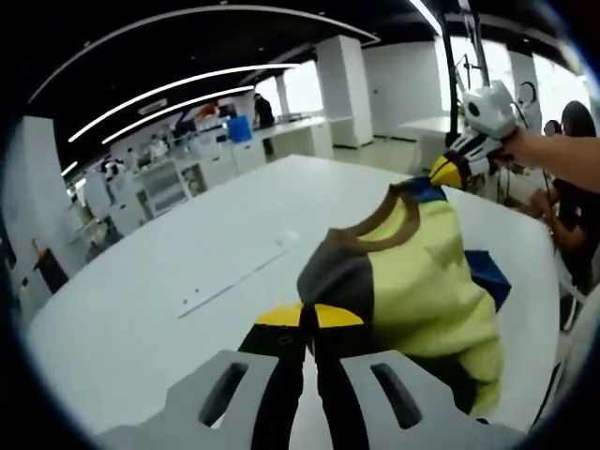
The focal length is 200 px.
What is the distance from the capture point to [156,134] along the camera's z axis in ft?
13.221

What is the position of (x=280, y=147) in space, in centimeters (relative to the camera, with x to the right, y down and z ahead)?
(-47.3, -131.2, 328.0)

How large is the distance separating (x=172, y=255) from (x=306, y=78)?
5345mm

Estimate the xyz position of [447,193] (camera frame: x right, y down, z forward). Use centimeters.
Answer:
(39.7, -8.4, 46.2)

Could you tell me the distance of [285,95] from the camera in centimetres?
491.7

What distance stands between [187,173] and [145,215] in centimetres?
75.5

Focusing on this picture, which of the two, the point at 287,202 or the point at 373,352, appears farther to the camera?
the point at 287,202

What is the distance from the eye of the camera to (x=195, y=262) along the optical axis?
39.2cm

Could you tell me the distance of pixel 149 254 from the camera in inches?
17.74

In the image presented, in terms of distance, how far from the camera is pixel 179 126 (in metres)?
4.337

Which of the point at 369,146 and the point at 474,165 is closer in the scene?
the point at 474,165

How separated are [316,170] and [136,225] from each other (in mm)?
1926

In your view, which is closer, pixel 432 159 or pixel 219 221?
pixel 219 221

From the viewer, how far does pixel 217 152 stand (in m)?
1.930

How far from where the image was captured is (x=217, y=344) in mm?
226

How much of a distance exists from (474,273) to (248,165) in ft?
7.448

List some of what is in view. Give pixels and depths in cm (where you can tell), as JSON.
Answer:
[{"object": "white counter", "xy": [188, 282], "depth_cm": 34.0}, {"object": "garment", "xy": [427, 272]}]

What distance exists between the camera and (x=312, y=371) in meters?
0.187
